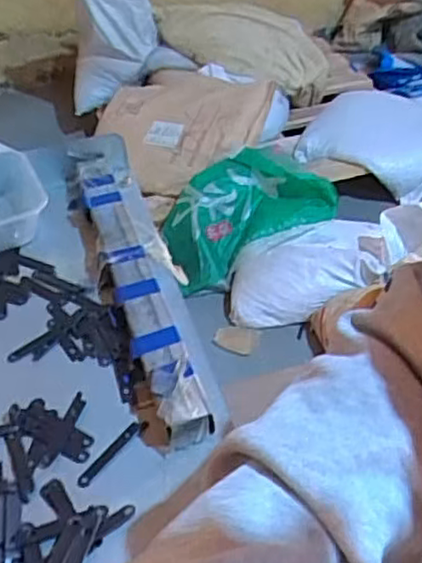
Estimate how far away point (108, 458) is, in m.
0.41
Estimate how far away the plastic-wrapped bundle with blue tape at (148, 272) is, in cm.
52.7
